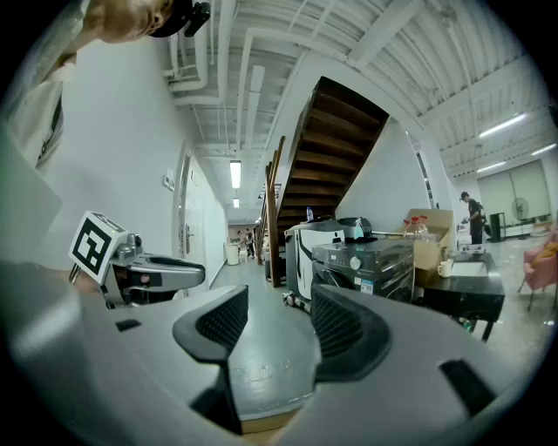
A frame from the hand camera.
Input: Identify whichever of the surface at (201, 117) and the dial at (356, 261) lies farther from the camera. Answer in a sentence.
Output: The surface at (201, 117) sits farther back.
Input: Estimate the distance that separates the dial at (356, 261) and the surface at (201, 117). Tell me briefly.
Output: Looks like 2.20 m.
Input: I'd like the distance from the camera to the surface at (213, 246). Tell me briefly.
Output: Estimated at 2.87 m.
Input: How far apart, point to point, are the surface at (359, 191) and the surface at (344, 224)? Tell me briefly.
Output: Close to 0.77 m.
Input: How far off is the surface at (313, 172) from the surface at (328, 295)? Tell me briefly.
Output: Just about 2.08 m.
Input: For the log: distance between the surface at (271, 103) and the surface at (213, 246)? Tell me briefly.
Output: About 2.98 m, straight-line.
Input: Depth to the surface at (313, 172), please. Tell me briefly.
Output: 1.94 m from the camera.
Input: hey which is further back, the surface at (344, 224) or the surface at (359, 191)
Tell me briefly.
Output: The surface at (359, 191), by depth.
